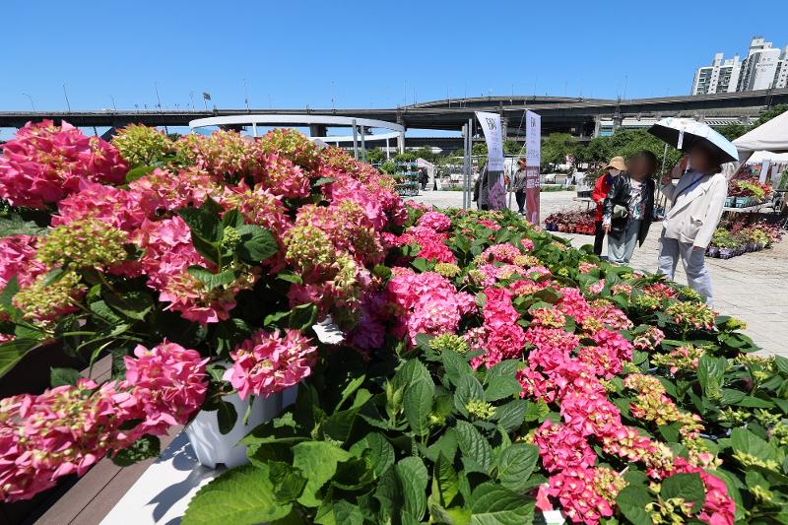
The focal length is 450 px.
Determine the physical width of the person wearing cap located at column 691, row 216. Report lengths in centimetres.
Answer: 48 cm
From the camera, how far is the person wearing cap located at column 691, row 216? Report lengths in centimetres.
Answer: 404 cm
